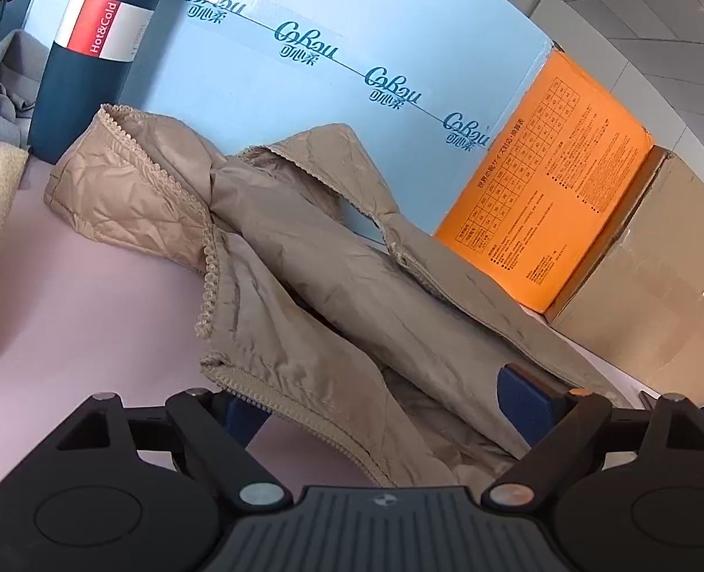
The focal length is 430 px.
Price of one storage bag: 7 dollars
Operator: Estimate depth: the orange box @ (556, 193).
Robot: Estimated at 46.4 cm.
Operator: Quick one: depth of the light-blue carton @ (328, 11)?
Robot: The camera is 30.3 cm from the light-blue carton @ (328, 11).
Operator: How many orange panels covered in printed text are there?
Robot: There is one orange panel with printed text.
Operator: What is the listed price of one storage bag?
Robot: 7 dollars
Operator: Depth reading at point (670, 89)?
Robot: It's roughly 322.0 cm from the lens.
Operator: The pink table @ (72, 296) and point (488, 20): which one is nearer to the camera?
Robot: The closer one is the pink table @ (72, 296).
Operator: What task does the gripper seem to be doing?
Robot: Handling or folding a garment
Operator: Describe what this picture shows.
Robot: A black gripper reaches toward a crumpled taupe garment on a pinkish surface, with boxes and a dark bottle behind it.
